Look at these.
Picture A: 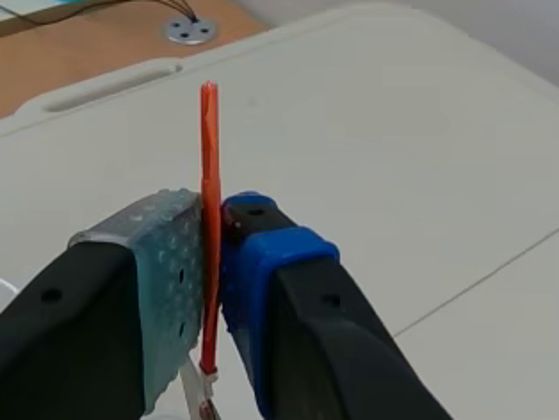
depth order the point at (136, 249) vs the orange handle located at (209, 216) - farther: The orange handle located at (209, 216)
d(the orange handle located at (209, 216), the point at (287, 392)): 4 cm
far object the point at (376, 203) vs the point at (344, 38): The point at (344, 38)
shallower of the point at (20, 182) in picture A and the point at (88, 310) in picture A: The point at (88, 310) in picture A
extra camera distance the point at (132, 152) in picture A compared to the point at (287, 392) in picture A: 34 cm
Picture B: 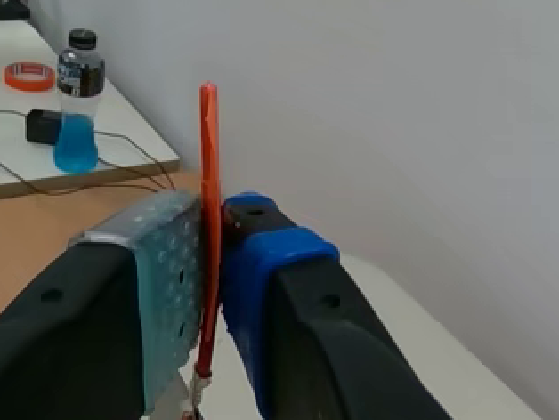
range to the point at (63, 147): 107 cm
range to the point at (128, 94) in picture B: 133 cm
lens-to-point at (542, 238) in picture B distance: 68 cm
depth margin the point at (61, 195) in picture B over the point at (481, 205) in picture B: 31 cm
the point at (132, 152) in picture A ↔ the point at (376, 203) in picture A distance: 15 cm
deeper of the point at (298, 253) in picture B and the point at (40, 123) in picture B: The point at (40, 123) in picture B
